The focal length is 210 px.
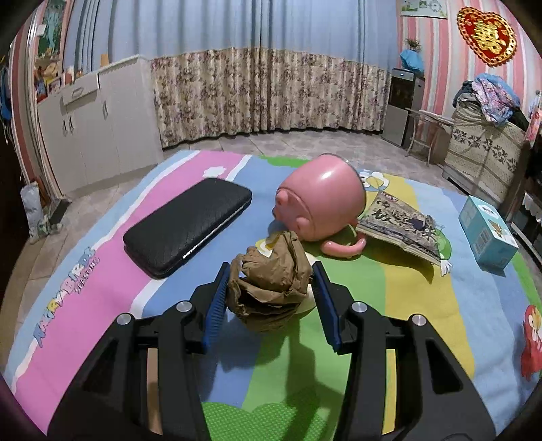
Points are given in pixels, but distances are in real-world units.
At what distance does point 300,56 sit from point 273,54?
313 millimetres

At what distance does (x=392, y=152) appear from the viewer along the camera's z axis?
1.977 metres

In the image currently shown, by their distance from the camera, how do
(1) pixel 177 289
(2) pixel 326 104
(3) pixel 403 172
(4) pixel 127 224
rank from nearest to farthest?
(1) pixel 177 289, (4) pixel 127 224, (3) pixel 403 172, (2) pixel 326 104

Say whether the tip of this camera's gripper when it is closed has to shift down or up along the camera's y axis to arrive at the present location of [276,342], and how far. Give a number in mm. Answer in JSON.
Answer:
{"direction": "down", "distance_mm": 52}

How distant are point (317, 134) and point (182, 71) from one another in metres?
1.618

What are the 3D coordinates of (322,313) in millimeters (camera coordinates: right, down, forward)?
(23, 43, 84)

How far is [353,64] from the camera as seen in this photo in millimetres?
1895

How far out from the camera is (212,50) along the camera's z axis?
4.729 ft

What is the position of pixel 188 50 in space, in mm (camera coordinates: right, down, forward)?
(-763, -1522, 1372)

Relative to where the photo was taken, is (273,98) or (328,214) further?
(273,98)

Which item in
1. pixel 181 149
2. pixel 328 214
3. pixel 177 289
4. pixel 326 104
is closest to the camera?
pixel 177 289

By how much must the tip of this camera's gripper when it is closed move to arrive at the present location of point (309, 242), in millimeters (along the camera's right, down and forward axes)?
(38, -9, 72)

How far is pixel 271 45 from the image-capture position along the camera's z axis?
5.197 ft

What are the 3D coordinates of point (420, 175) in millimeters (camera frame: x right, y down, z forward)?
(1370, -365, 1539)

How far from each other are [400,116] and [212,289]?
2851 millimetres

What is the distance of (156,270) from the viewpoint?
0.159 meters

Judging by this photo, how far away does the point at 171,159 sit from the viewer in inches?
13.90

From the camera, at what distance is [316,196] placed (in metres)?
0.175

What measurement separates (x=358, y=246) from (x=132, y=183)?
1.632 metres

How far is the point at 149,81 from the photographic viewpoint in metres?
1.170

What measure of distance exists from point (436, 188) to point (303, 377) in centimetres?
39.9

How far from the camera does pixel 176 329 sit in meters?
0.059

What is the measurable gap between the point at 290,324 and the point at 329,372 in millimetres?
46

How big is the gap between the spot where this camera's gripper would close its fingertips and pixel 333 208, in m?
0.083

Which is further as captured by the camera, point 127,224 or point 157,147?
point 157,147

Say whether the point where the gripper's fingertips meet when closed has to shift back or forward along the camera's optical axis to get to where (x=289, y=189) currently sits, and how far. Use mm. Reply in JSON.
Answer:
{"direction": "forward", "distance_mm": 56}

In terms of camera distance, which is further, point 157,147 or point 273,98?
point 273,98
